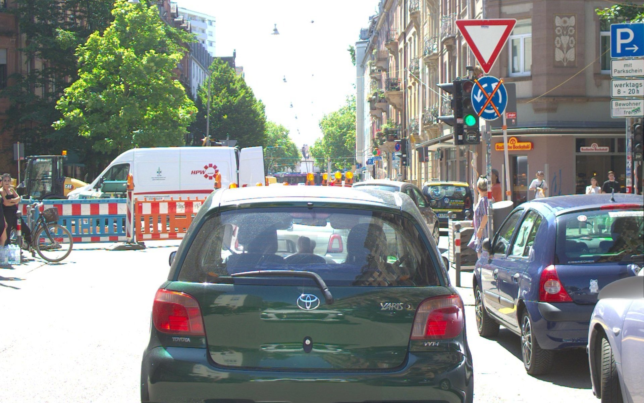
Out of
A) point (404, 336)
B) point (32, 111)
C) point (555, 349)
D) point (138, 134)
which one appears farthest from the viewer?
point (32, 111)

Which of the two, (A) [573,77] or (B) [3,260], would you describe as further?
(A) [573,77]

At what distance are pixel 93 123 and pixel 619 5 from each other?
21863 millimetres

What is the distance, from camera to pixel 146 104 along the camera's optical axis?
45.5 meters

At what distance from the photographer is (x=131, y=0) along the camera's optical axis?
53.0m

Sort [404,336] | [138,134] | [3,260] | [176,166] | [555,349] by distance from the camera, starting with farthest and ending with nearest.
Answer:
1. [138,134]
2. [176,166]
3. [3,260]
4. [555,349]
5. [404,336]

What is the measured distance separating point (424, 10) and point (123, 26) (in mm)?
25399

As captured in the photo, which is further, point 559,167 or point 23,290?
point 559,167

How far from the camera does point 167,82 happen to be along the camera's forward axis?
55238mm

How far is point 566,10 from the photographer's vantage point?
131 feet

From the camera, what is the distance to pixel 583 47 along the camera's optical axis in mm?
39831

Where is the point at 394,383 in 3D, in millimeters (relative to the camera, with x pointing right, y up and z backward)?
(342, -848, -5285)

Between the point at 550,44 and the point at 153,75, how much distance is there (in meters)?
15.5

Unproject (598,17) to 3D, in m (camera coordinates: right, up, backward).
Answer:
(9.69, 6.20, -39.90)

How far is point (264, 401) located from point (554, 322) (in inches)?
177

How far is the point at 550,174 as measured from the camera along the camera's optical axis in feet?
131

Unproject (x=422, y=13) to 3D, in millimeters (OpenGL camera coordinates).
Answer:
(6093, 10805, -68002)

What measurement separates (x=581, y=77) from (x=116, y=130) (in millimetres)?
17939

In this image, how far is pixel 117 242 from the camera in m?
27.2

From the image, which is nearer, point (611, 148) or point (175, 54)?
point (611, 148)

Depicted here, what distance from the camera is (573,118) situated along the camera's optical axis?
131 feet

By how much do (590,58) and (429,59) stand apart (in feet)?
88.2

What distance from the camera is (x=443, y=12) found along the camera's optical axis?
199ft
